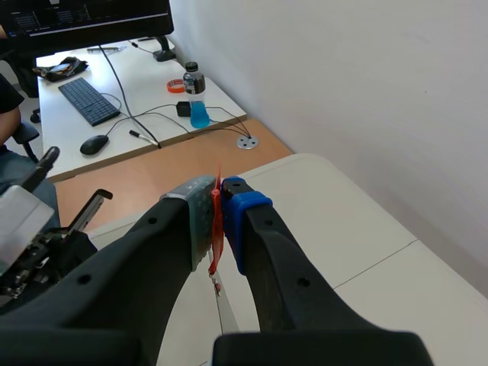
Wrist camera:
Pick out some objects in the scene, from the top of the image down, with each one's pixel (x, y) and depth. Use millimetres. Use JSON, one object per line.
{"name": "black computer monitor", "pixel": [33, 27], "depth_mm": 1073}
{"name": "black pouch", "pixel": [71, 66], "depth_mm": 1379}
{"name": "plastic bottle", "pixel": [194, 80], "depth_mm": 932}
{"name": "black keyboard", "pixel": [92, 106], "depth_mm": 1150}
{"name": "black power adapter", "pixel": [183, 107], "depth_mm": 1078}
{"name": "black office chair", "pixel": [26, 133], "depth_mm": 1181}
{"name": "black computer mouse", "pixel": [93, 145], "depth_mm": 963}

